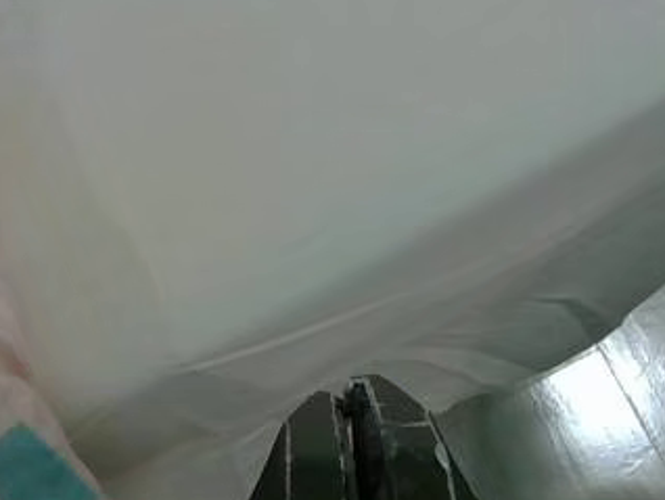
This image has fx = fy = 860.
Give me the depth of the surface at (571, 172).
~27 cm

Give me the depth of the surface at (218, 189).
~27 cm

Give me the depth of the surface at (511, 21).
~27 cm

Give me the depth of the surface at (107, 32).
~29 cm

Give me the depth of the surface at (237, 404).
~30 cm

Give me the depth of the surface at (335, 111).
~27 cm

